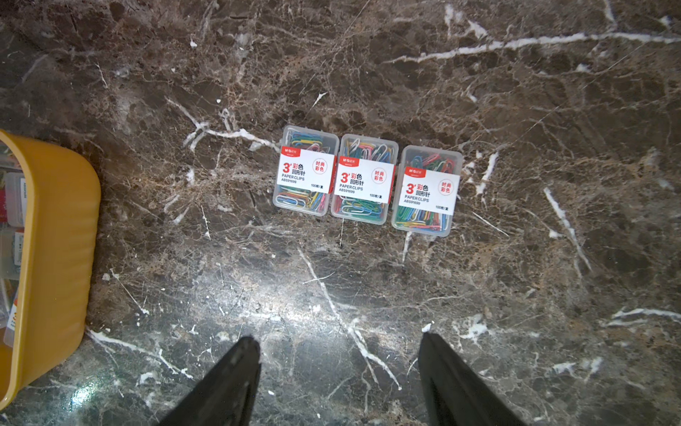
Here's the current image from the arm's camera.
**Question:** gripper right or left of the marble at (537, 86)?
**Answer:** Left.

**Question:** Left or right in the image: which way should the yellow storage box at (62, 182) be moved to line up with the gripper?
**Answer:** Right.

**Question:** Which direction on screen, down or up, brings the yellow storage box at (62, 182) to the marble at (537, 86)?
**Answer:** Up.

